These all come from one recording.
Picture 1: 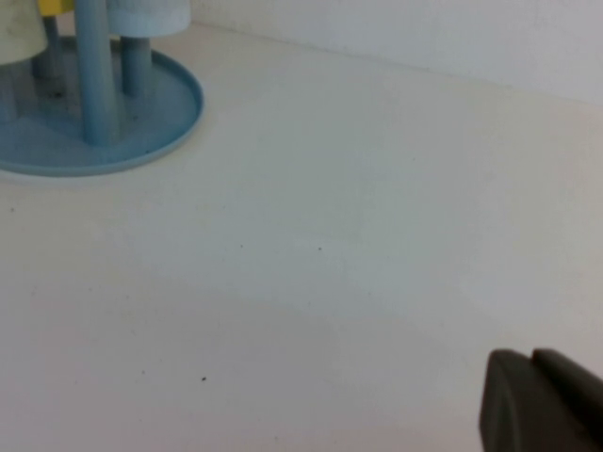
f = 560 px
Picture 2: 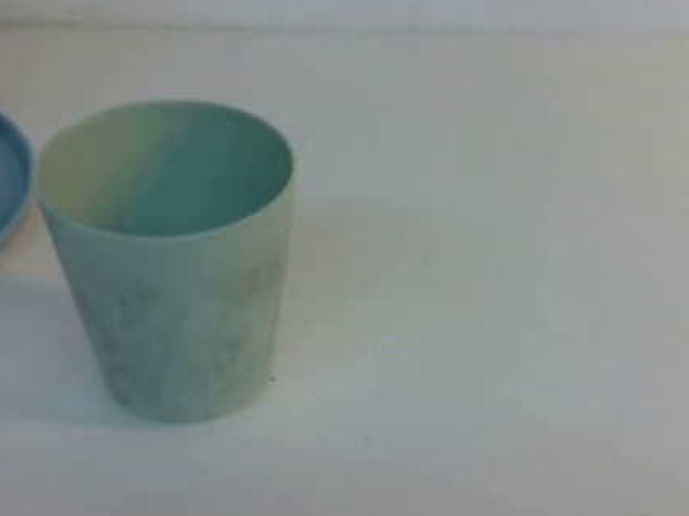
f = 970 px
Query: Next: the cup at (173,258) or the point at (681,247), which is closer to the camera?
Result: The cup at (173,258), it seems.
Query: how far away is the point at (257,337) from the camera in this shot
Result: Close to 31 centimeters.
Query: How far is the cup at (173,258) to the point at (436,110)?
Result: Roughly 27 centimeters.
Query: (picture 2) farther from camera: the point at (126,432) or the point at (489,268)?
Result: My answer is the point at (489,268).
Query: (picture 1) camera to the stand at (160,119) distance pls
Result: It's about 43 centimeters away.
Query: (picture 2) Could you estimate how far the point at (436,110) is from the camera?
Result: Approximately 51 centimeters.
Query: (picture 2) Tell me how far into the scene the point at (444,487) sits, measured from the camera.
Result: I'd estimate 30 centimeters.
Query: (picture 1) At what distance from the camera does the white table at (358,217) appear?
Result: That's 38 centimeters.
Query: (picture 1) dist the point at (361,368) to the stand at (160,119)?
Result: 25 centimeters
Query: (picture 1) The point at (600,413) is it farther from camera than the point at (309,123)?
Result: No.
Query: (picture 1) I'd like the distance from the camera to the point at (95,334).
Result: About 28 centimeters.
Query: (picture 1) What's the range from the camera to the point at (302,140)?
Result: The camera is 44 centimeters from the point at (302,140).
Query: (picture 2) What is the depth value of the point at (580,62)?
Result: The depth is 56 centimeters.
